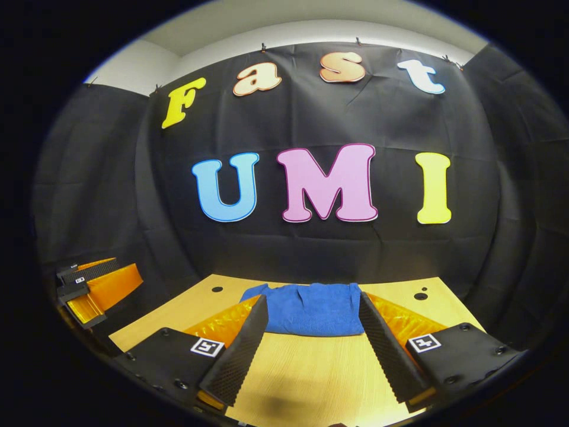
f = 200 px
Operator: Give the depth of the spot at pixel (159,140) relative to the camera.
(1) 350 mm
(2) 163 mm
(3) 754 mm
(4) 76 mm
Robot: 3
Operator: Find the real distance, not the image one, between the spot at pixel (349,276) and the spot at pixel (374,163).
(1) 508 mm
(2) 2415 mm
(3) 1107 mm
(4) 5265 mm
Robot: 1
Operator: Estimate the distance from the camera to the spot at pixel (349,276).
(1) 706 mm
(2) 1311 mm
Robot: 1
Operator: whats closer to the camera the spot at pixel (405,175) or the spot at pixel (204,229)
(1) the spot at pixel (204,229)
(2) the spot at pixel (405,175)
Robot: 2
